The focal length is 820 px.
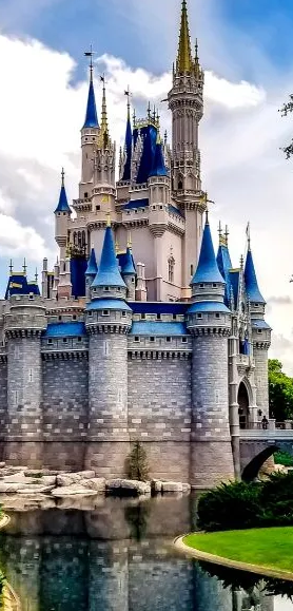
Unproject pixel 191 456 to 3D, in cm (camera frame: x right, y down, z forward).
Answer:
(238, 801, 4328)

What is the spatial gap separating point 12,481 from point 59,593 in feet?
71.8

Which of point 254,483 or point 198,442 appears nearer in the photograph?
point 254,483

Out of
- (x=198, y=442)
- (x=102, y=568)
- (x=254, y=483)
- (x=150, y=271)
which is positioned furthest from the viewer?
(x=150, y=271)

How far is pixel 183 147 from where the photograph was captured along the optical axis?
57529 mm

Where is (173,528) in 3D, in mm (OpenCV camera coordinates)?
(847, 7010, 25576)

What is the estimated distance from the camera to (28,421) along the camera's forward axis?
4479cm

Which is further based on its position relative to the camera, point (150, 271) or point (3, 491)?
point (150, 271)

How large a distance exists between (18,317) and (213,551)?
28.1 metres

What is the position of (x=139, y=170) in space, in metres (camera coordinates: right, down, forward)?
(-0.48, -9.35, 57.25)

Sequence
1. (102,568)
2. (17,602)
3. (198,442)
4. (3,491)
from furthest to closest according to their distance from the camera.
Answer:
(198,442)
(3,491)
(102,568)
(17,602)

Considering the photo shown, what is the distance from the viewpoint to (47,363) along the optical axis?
151ft

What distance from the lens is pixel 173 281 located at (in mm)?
55478

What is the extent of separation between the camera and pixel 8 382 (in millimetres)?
45498

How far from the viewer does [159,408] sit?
1739 inches

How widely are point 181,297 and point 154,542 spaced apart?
34857 millimetres

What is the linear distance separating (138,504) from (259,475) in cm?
1657

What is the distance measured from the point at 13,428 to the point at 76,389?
160 inches

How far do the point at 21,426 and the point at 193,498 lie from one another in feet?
39.2

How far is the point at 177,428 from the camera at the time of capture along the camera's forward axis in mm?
44024

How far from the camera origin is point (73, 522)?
2732cm

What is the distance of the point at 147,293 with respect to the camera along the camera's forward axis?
176 feet

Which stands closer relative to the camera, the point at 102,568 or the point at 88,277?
the point at 102,568
